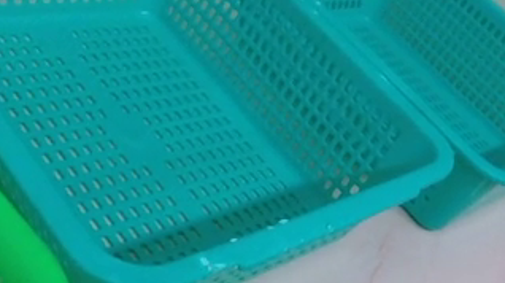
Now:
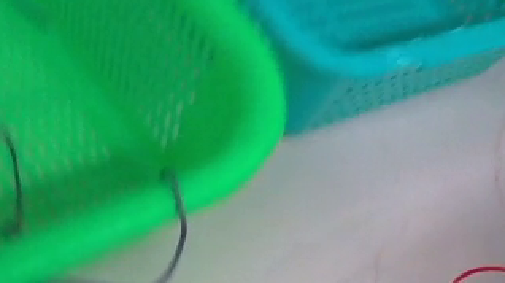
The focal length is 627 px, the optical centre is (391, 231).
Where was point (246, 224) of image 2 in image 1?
out of view
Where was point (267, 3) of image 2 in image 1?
[62, 222]
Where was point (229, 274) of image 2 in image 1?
out of view
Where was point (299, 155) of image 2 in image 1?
out of view
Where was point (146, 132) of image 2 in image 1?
out of view
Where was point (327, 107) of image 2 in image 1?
out of view
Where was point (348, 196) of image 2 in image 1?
out of view
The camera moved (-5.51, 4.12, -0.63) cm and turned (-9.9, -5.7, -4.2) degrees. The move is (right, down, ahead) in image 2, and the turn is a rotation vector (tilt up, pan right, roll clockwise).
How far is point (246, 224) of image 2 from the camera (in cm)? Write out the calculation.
In image 1: out of view, so can't triangulate
Depth ~ 33.6 cm
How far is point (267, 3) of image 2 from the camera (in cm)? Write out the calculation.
In image 1: (62, 222)
Lens distortion: small
Without the rotation = (62, 222) rotated by (9.9, 5.7, 4.2) degrees = (138, 94)
Parallax in x = 138 - 267 = -129 px
Pixels from centre = 138 - 391 = -253 px
Depth = (focal length * move right - pixels from centre * move ahead) / parallax = (627 * (-5.51) - (-253) * (-0.63)) / (-129) = (-3454.77 - 159.39) / (-129) = -3614.16 / (-129) = 28.0 cm
